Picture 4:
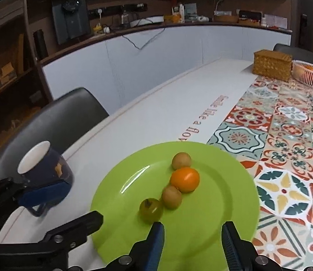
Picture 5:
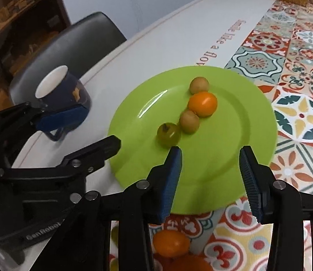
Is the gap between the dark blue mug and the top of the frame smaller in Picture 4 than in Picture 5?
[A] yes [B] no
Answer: [B] no
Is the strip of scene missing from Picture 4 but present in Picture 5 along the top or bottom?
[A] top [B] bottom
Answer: [B] bottom
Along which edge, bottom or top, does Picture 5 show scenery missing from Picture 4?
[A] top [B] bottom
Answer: [B] bottom
